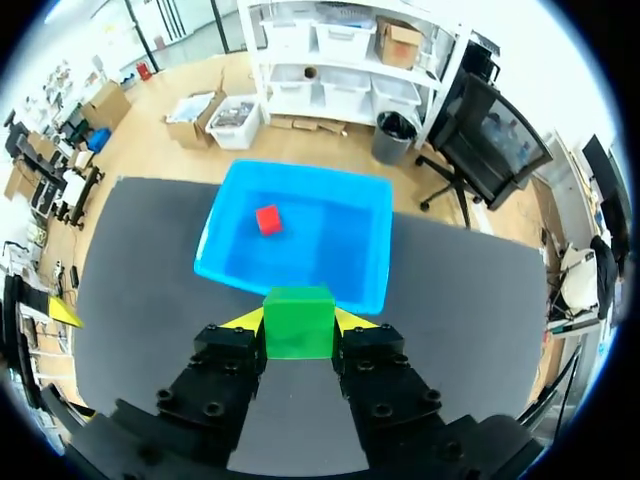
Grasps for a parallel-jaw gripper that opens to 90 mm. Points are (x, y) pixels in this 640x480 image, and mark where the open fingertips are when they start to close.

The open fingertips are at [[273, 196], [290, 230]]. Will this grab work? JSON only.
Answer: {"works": false, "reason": "blocked"}

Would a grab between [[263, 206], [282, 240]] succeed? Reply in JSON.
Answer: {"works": true}

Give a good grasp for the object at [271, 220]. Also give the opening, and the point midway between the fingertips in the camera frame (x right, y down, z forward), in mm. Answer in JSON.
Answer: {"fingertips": [[254, 229], [287, 218]], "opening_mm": 52, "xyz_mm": [-54, -14, 309]}

